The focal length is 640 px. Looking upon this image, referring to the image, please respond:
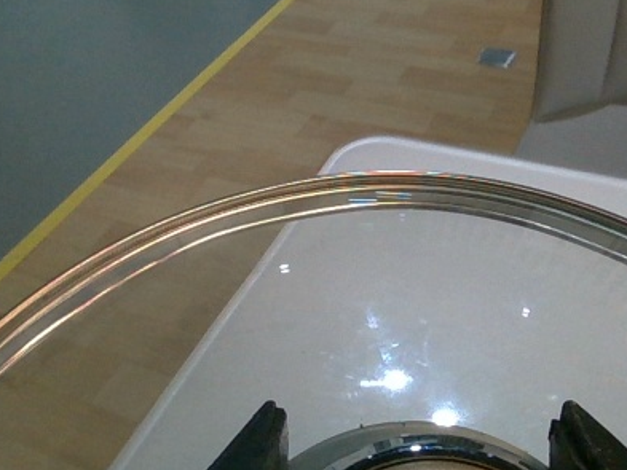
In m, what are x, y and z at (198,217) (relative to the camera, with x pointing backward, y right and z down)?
(-0.176, -0.031, -0.004)

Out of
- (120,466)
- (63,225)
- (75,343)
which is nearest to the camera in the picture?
(75,343)

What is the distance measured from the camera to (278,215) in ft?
0.587

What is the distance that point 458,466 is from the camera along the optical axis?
7.6cm

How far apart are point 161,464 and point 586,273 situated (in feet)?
1.049

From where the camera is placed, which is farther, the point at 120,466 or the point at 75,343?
the point at 120,466

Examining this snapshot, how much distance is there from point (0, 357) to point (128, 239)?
0.042 m

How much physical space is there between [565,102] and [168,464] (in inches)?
38.63

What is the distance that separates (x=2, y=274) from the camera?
166.0cm

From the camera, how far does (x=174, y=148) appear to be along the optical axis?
2.038 meters

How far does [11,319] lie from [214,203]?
0.191ft

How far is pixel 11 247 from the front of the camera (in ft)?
5.654

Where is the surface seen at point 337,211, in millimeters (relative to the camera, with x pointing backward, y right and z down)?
(-181, 7, -7)

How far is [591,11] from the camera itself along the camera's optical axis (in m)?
1.035

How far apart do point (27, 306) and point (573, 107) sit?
1.141 meters

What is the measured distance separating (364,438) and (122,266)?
107 millimetres

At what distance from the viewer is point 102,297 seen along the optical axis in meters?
0.166

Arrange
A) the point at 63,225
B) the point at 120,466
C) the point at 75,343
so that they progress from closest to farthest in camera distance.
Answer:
1. the point at 75,343
2. the point at 120,466
3. the point at 63,225

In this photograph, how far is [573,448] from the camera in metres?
0.085

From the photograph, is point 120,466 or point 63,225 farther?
point 63,225

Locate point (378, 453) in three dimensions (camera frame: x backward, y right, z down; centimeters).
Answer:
(-7.7, 0.8, 2.7)

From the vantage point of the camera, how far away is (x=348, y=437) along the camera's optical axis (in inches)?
3.24
